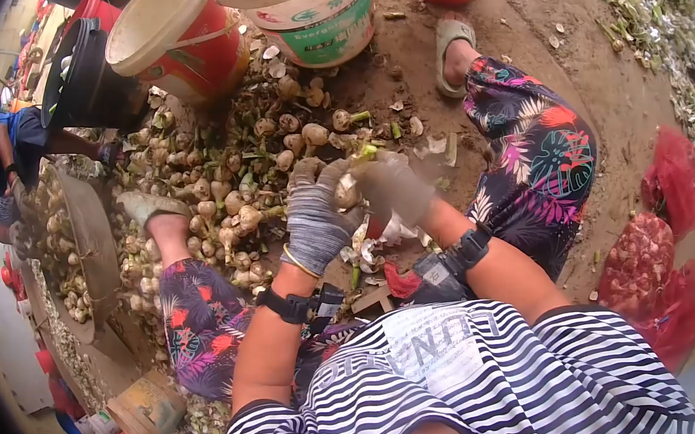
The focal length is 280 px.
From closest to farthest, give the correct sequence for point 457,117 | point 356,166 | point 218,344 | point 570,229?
point 570,229 < point 356,166 < point 218,344 < point 457,117

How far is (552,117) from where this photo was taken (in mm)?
244

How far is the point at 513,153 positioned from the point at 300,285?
31.3cm

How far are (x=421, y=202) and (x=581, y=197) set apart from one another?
0.202 metres

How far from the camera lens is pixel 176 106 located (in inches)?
29.53

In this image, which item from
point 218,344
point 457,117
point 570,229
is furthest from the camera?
point 457,117

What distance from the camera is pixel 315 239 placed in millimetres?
327

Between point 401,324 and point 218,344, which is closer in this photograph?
point 401,324

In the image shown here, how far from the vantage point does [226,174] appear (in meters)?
0.671

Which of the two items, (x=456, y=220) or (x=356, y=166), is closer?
(x=456, y=220)

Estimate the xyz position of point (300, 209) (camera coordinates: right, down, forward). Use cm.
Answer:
(-5.7, -0.8, 33.0)

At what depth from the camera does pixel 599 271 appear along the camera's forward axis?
58.5 centimetres

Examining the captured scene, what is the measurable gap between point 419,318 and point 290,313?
15.3cm

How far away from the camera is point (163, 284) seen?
499 millimetres

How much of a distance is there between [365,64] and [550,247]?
58.4 centimetres

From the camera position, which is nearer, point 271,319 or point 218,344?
point 271,319

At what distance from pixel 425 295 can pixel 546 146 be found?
0.898ft

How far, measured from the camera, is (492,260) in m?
0.284

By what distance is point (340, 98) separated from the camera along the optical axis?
0.642 metres

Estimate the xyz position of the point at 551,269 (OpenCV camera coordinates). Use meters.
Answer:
(0.263, 0.073, 0.285)

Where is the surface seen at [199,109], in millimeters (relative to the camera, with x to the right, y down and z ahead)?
(-462, -319, 713)

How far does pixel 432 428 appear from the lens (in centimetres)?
13.6

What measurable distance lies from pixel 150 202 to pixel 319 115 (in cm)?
50.5
